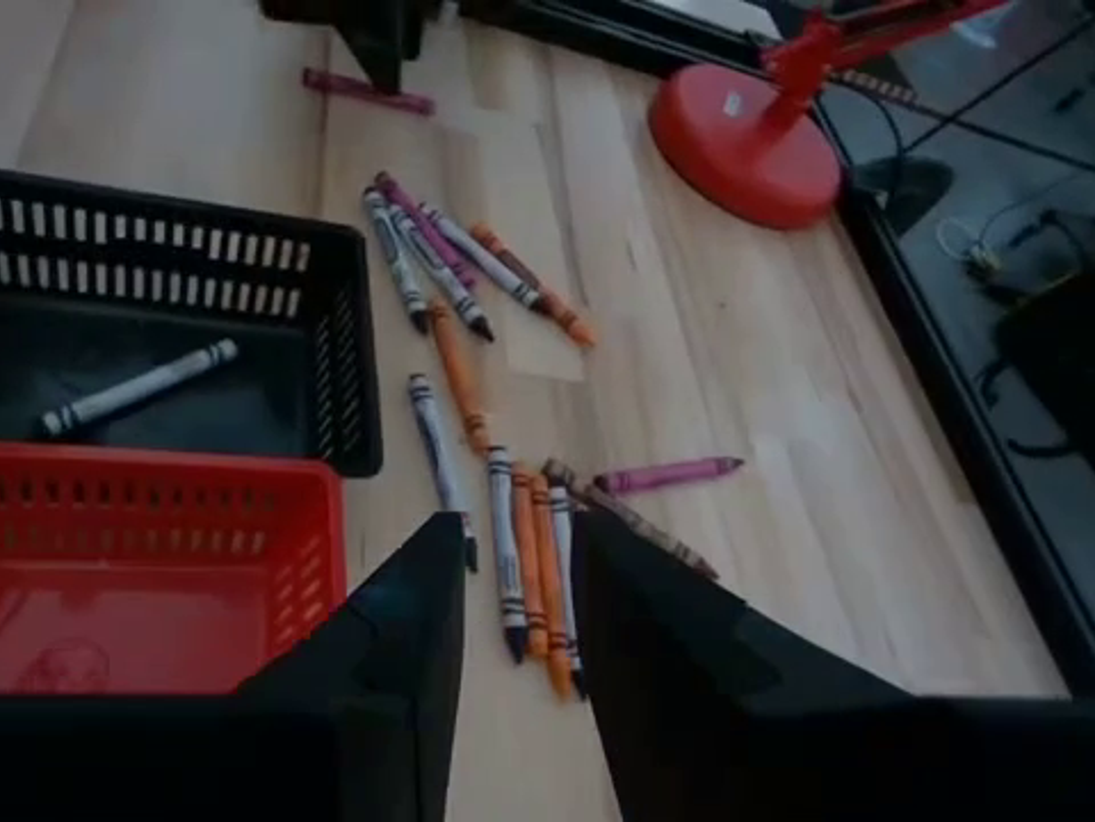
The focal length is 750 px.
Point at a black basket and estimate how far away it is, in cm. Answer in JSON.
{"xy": [122, 332], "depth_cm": 29.7}
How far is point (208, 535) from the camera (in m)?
0.246
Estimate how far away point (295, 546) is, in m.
0.245
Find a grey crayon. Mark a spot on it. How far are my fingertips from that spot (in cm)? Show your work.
Where the fingertips would meet: at (517, 540), depth ≈ 10.9 cm
Grey crayon: at (138, 389), depth ≈ 27.8 cm
Ahead = object depth - fingertip depth = 27.8 - 10.9 = 16.9 cm
Right of the fingertips ≈ -12.6 cm
Down from the fingertips ≈ -2.8 cm
Distance = √(ahead² + right² + down²) = √(16.9² + (-12.6)² + (-2.8)²) = 21.3 cm
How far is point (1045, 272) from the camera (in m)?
2.442
